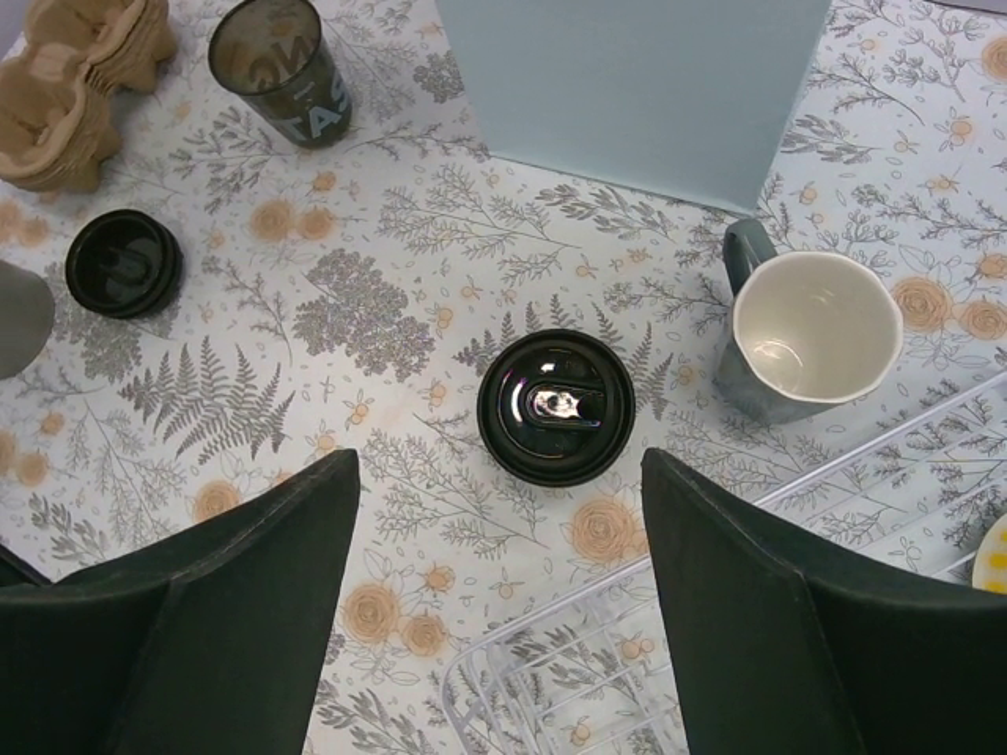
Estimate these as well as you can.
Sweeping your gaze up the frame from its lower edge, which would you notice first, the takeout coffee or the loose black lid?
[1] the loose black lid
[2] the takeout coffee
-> [2]
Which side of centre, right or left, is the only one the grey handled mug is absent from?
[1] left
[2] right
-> [1]
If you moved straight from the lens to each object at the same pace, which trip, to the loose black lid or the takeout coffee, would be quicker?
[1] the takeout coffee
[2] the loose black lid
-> [1]
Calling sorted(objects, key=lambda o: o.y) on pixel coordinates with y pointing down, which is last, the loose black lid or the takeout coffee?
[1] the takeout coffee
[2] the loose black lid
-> [1]
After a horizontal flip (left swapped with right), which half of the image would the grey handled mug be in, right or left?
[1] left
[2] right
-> [1]
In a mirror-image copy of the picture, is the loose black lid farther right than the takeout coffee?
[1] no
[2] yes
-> [2]
